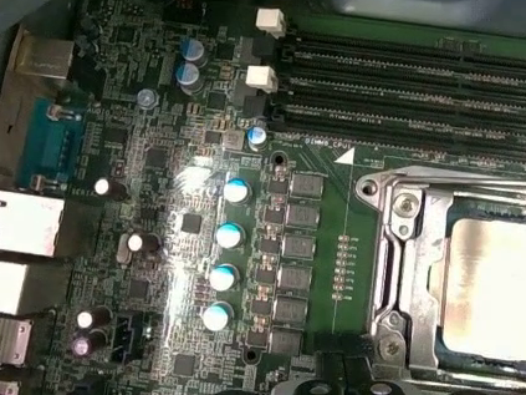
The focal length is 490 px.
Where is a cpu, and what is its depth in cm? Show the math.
Pixel: (504, 289)
Endpoints: (500, 361), (519, 224)
Span in pixels = √((519 - 500)² + (361 - 224)²) = 138 px
Physical span ≈ 4.5 cm
Distance = focal length × physical span / span in pixels = 490 × 4.5 / 138 = 16.0 cm
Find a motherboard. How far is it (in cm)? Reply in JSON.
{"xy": [162, 187], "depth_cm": 17.4}
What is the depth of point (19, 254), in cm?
14.4
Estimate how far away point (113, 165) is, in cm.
17.5
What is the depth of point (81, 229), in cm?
15.9
